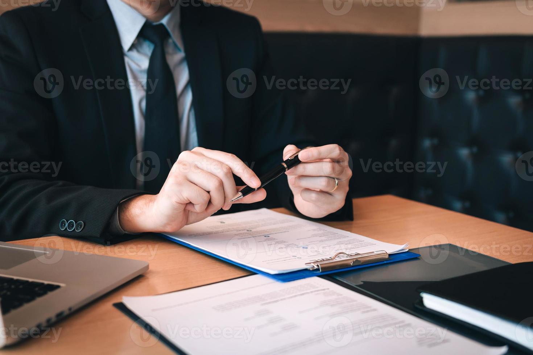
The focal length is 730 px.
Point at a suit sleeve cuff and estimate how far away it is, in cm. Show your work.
Position in the image: (116, 223)
Opposite edges: (114, 236), (124, 198)
Apparent size = √((124 - 114)² + (236 - 198)²) = 39 px
True size ≈ 5.4 cm
Depth = focal length · true size / apparent size = 730 · 5.4 / 39 = 101.1 cm
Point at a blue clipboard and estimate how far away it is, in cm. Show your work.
Position in the image: (301, 272)
Opposite edges: (162, 236), (418, 255)
Apparent size = √((418 - 162)² + (255 - 236)²) = 257 px
True size ≈ 31.2 cm
Depth = focal length · true size / apparent size = 730 · 31.2 / 257 = 88.6 cm
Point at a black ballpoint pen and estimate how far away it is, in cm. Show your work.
Position in the image: (271, 175)
Opposite edges: (232, 201), (310, 147)
Apparent size = √((310 - 232)² + (201 - 147)²) = 95 px
True size ≈ 13.2 cm
Depth = focal length · true size / apparent size = 730 · 13.2 / 95 = 101.4 cm
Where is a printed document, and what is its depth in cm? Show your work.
Position in the image: (274, 240)
Opposite edges: (172, 234), (407, 249)
Apparent size = √((407 - 172)² + (249 - 234)²) = 235 px
True size ≈ 32.3 cm
Depth = focal length · true size / apparent size = 730 · 32.3 / 235 = 100.3 cm
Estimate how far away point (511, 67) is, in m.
1.662
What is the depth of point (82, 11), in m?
1.313
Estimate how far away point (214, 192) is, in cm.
97.6
